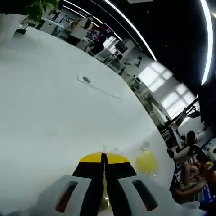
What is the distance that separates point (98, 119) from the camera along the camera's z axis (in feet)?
0.891

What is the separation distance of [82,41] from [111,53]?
0.904 meters

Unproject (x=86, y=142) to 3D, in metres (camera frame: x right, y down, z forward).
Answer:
(-0.045, 0.072, 0.186)

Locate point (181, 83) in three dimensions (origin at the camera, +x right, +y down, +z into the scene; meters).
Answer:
(3.743, -1.241, 3.680)

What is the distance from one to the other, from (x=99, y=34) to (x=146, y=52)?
156.26 inches

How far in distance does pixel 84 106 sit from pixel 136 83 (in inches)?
187.51

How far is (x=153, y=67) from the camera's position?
4727 mm

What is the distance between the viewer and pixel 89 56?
0.757m

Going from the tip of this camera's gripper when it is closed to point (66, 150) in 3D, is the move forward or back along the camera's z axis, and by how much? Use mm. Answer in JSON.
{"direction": "forward", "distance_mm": 19}

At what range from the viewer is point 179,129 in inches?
129.44

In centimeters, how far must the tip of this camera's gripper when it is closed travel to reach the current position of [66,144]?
7.4

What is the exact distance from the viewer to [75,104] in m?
0.240

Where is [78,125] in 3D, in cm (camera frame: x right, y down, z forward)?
(-6.5, 4.0, 20.3)

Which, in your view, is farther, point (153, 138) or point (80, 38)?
point (80, 38)

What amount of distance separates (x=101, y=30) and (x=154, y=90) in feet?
12.347

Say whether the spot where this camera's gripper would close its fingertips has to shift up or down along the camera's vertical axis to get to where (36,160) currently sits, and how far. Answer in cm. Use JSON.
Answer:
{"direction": "down", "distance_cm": 2.6}

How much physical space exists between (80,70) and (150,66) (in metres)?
5.638

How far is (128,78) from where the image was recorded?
3.501m

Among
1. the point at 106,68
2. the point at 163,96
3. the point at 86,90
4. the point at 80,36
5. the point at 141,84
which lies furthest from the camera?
the point at 141,84

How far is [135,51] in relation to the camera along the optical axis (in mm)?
5590

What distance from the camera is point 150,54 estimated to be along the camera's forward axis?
14.467 feet

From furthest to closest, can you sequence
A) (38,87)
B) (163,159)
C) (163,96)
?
1. (163,96)
2. (163,159)
3. (38,87)

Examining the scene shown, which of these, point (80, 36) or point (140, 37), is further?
point (140, 37)

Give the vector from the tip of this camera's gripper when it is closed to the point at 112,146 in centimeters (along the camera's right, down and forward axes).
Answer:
(2.1, 4.9, 11.3)

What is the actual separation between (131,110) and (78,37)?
2340 mm

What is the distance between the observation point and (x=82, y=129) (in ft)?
0.670

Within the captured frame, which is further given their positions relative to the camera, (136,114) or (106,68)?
(106,68)
